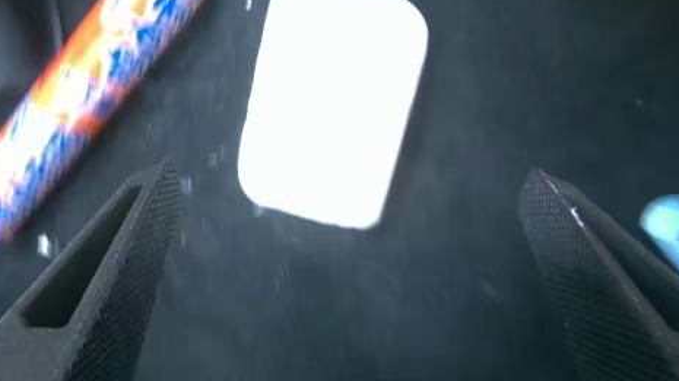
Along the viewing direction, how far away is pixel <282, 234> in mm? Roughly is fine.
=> 210 mm.
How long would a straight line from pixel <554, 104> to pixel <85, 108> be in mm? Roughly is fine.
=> 182 mm.
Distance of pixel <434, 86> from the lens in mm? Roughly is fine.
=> 188 mm.
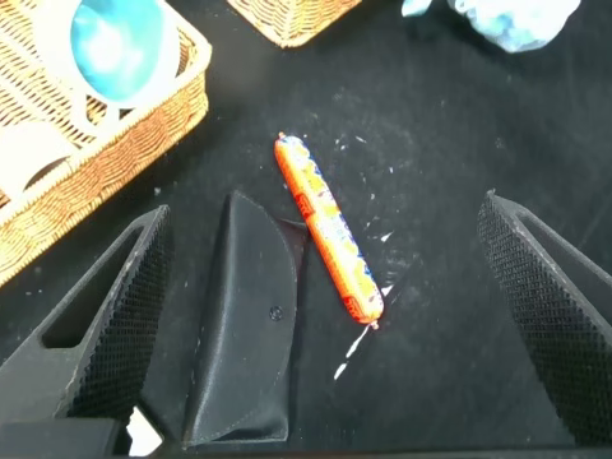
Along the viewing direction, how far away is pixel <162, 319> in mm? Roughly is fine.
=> 294 mm.
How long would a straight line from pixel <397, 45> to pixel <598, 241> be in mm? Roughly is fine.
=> 278 mm.
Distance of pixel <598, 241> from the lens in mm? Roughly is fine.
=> 401 mm.
